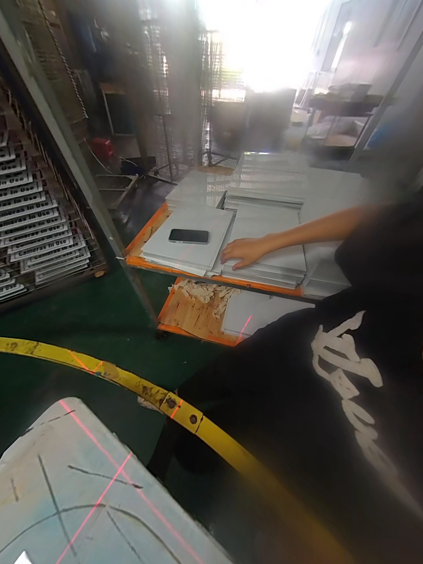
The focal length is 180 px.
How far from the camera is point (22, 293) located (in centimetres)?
122.4

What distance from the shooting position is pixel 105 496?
0.835ft

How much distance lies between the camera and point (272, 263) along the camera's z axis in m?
0.554

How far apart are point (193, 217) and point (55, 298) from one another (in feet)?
4.343

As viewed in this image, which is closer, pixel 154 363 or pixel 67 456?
pixel 67 456

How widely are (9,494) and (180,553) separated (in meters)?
0.251

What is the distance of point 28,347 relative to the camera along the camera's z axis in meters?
0.519

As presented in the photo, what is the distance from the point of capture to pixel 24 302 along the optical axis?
1.265 m

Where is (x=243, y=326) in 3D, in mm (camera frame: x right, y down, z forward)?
(195, 273, 1105)

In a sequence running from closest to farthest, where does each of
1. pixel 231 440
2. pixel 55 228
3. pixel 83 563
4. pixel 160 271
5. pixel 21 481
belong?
1. pixel 83 563
2. pixel 21 481
3. pixel 231 440
4. pixel 160 271
5. pixel 55 228

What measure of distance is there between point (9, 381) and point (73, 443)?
179.0cm

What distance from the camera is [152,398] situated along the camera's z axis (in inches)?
17.66

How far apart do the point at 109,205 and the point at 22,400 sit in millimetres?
1878

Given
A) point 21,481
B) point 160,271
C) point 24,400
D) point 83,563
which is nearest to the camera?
point 83,563

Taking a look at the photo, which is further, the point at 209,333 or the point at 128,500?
the point at 209,333

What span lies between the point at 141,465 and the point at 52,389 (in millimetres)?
1794

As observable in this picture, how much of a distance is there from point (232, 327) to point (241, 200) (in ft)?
2.325

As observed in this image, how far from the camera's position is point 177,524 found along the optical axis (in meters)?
0.243

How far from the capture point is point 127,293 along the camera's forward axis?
1.565 m

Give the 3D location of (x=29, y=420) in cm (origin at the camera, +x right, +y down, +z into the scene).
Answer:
(-127.4, 96.7, 124.9)

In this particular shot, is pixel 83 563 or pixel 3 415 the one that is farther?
pixel 3 415

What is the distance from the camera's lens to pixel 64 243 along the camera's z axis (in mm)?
1206

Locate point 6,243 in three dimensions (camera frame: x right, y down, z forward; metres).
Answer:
(-1.157, -0.219, 1.008)
